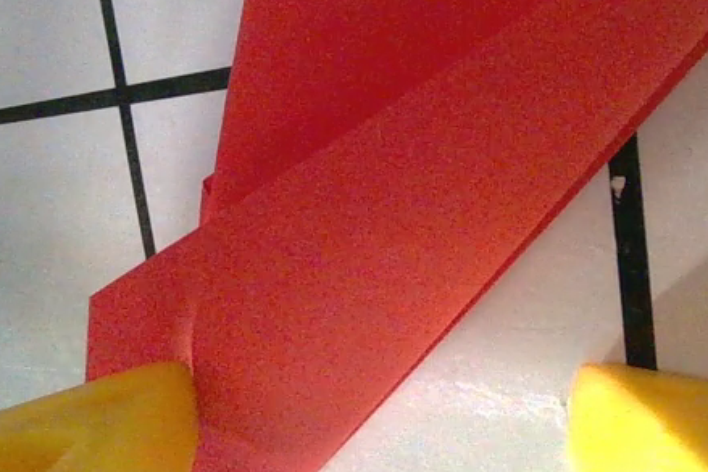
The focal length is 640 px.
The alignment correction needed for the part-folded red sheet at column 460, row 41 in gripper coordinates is 10 mm right and 48 mm up.
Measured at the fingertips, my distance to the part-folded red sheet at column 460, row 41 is 51 mm.
